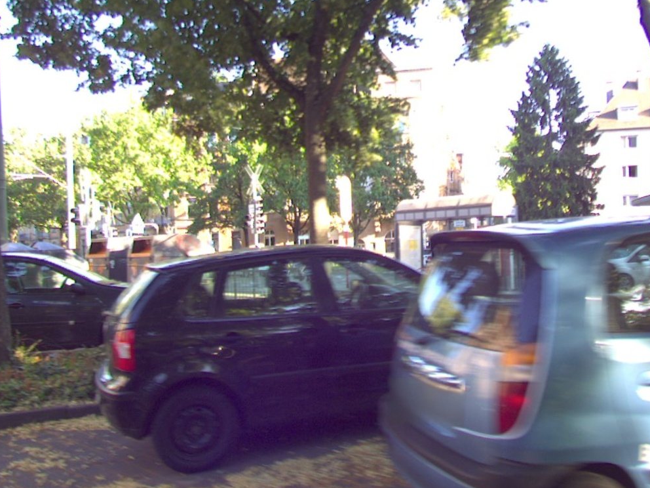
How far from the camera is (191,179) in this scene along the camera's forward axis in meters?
48.1

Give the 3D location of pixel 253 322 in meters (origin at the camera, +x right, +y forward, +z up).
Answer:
(-0.49, 4.60, -0.53)

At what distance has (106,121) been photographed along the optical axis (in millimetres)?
43370

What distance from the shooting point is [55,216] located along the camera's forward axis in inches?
1962

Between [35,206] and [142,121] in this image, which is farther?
[35,206]

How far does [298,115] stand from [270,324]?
242 inches

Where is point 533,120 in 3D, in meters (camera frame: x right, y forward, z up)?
(13.42, 41.38, 7.74)

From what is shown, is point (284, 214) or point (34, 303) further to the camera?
point (284, 214)

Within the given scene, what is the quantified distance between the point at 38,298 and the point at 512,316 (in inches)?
288

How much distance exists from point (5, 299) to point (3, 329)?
358mm

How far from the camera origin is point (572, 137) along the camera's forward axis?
1602 inches

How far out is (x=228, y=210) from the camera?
6760 cm

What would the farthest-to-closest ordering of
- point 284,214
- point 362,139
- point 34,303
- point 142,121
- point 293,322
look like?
point 284,214 > point 142,121 > point 362,139 > point 34,303 > point 293,322

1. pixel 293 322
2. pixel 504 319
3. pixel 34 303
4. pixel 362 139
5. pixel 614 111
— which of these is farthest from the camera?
pixel 614 111

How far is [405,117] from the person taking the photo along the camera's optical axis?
432 inches

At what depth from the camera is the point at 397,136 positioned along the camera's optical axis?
1199 cm

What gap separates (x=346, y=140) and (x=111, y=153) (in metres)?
36.3

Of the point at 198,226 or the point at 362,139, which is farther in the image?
the point at 198,226

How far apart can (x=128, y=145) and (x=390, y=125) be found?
1290 inches

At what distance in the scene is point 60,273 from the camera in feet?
29.1

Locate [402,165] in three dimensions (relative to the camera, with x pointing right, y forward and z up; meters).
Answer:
(6.50, 54.11, 6.32)

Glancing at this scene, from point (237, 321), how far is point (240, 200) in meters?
59.7

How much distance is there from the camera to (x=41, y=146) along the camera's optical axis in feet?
214
